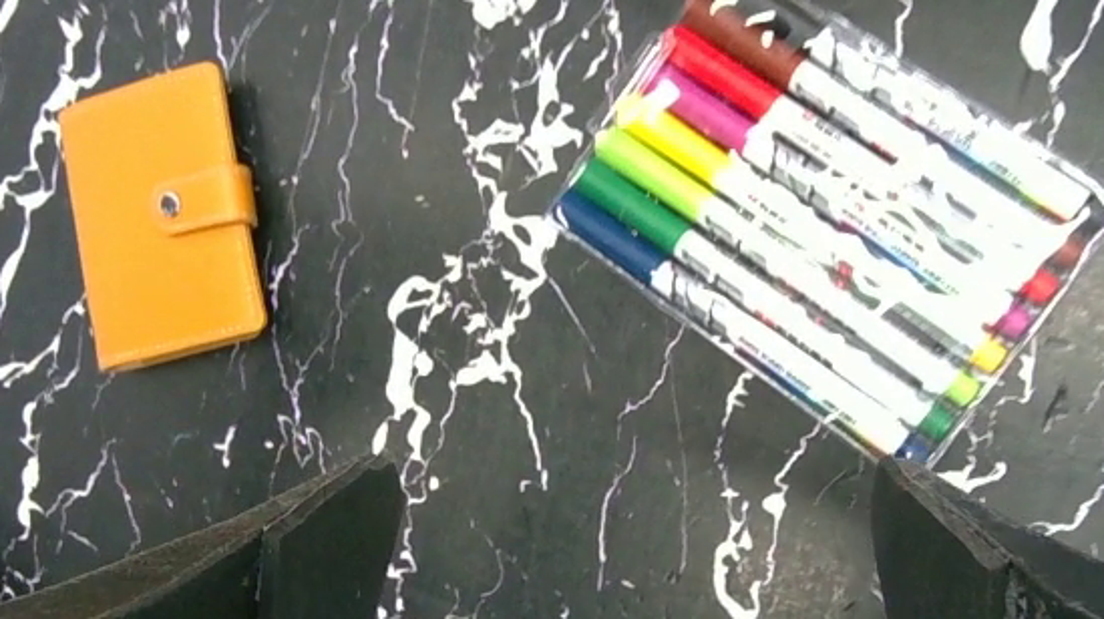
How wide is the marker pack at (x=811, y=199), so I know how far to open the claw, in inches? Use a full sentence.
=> A gripper closing on the marker pack at (x=811, y=199) needs an opening of about 4.0 inches.
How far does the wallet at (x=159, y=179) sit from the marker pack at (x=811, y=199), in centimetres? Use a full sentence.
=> Measured point to point, the marker pack at (x=811, y=199) and the wallet at (x=159, y=179) are 24.4 centimetres apart.
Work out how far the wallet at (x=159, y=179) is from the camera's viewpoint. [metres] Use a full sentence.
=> From the viewpoint of this photo, the wallet at (x=159, y=179) is 0.326 metres away.
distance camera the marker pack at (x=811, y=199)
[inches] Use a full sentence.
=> From where the picture was taken, the marker pack at (x=811, y=199) is about 10.5 inches away.
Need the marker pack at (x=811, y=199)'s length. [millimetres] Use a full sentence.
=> Measured end to end, the marker pack at (x=811, y=199) is approximately 146 millimetres.
